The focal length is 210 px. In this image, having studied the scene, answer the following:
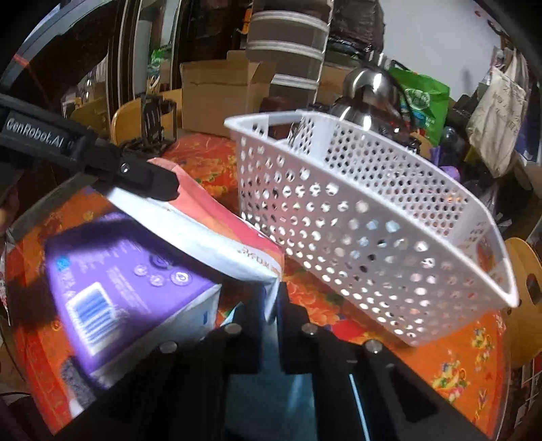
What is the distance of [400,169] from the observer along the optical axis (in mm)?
252

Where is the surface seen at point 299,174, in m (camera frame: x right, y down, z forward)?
(0.022, -0.041, 0.142)

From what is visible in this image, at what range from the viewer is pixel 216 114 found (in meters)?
0.439

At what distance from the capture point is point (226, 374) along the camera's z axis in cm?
6.1

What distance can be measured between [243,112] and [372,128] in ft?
0.924

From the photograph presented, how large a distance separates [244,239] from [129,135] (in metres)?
0.542

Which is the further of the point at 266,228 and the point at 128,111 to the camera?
the point at 128,111

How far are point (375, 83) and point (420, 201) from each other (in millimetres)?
242

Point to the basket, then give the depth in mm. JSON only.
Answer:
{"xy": [373, 237], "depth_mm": 125}

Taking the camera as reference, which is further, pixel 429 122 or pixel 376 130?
pixel 429 122

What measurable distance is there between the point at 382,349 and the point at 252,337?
0.053 metres

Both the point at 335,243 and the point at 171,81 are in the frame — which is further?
the point at 171,81

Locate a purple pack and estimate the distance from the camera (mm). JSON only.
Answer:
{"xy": [129, 271], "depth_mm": 98}

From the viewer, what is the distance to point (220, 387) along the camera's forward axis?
0.050 metres

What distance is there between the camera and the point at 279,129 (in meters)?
0.251

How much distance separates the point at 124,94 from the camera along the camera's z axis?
54.5 cm

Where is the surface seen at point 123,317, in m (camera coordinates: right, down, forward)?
(-0.069, 0.041, 0.076)

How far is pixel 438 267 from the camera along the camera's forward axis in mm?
97

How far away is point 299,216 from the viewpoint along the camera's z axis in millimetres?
164
